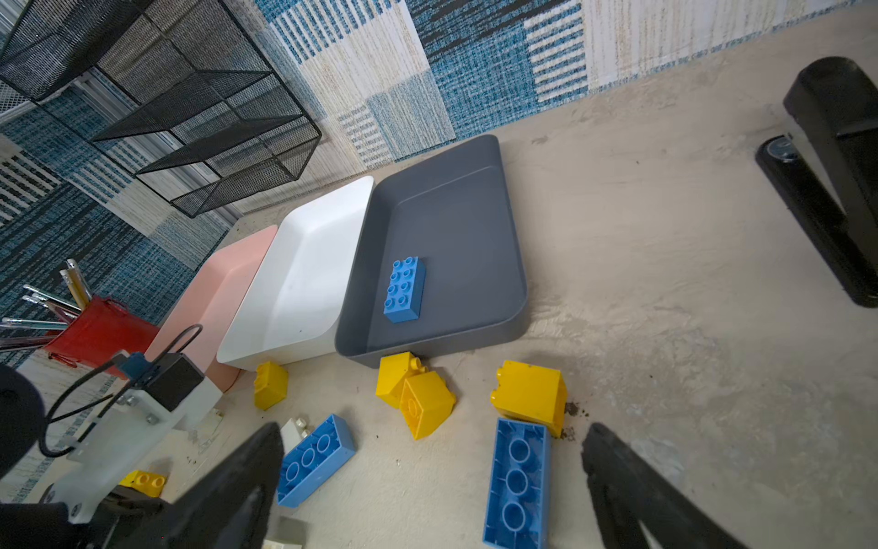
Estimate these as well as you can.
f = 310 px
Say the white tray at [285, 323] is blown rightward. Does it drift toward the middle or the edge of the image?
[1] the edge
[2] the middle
[2]
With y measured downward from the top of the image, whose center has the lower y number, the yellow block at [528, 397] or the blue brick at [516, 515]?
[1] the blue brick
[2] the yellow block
[2]
